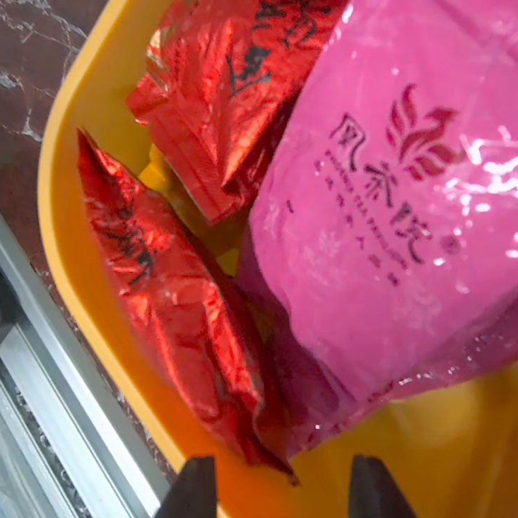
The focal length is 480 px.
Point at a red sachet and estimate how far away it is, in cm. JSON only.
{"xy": [181, 299], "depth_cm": 10.9}
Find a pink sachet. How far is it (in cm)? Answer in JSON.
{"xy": [497, 108], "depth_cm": 7.0}
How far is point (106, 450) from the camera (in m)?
0.227
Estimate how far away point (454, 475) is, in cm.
13.4
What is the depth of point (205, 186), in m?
0.125
